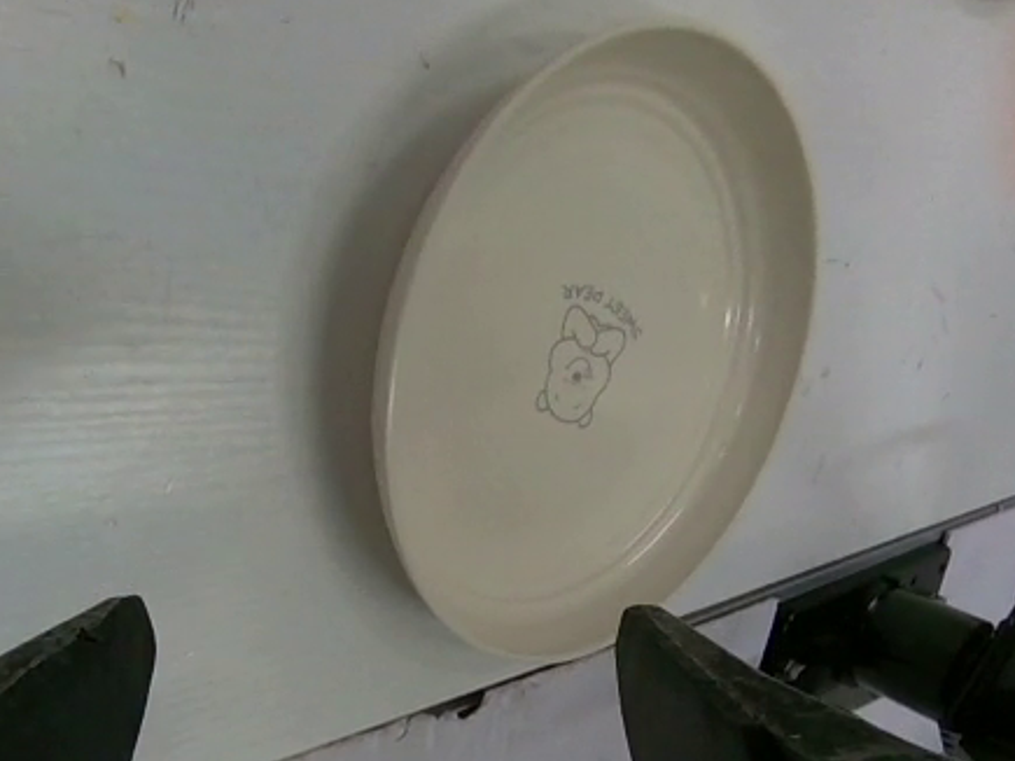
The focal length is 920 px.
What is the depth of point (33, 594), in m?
0.214
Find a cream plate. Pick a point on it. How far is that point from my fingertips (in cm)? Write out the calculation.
Where the fingertips would meet: at (378, 621), depth ≈ 14.9 cm
Cream plate: at (603, 299), depth ≈ 29.8 cm
Forward = object depth - fingertip depth = 29.8 - 14.9 = 14.9 cm
Right of the fingertips ≈ 6.8 cm
Down from the fingertips ≈ -8.8 cm
Straight-line distance = √(forward² + right² + down²) = √(14.9² + 6.8² + (-8.8)²) = 18.6 cm
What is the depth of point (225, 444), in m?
0.233
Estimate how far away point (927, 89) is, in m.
0.389
